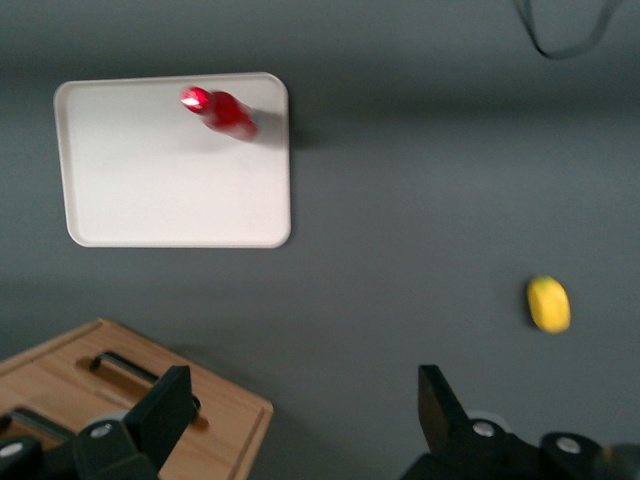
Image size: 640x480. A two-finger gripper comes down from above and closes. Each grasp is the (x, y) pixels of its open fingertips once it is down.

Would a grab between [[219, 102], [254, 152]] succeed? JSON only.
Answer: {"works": false, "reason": "finger_hits_object"}

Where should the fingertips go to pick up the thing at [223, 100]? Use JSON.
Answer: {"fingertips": [[196, 73], [221, 137]]}

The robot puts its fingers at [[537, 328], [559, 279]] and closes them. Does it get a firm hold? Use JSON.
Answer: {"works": true}

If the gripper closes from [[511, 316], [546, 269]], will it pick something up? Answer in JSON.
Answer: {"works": false, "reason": "slips"}

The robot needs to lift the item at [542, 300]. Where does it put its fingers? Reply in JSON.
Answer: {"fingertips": [[527, 326], [562, 278]]}

